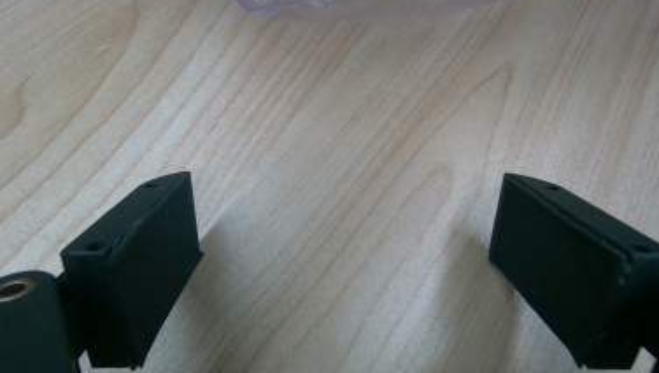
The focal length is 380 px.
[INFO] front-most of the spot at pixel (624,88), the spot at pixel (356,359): The spot at pixel (356,359).
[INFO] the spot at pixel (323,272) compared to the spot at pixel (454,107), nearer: The spot at pixel (323,272).
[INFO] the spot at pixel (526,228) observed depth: 83 mm.
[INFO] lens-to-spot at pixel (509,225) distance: 87 mm.
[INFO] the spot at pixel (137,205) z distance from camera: 73 mm.
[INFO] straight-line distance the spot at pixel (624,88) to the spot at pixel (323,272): 119 mm.
